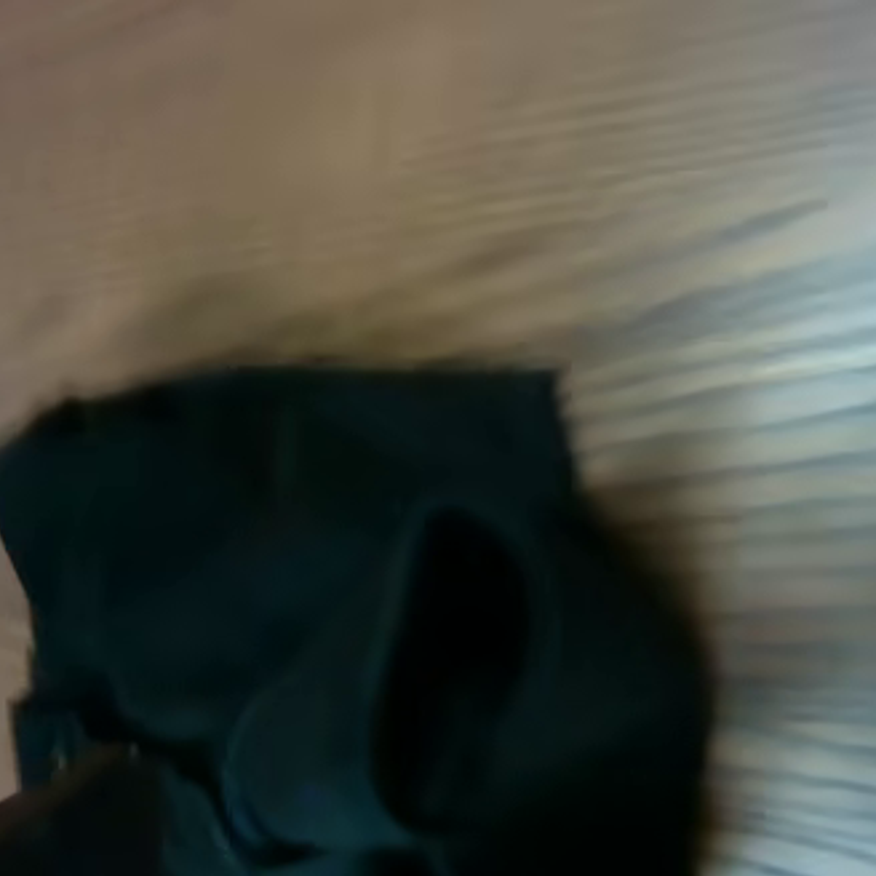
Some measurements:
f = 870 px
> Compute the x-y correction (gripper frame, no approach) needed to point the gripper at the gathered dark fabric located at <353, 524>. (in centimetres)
Move 5.3cm left and 3.0cm down.
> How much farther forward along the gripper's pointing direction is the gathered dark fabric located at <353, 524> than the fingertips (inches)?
Around 4.7in forward.
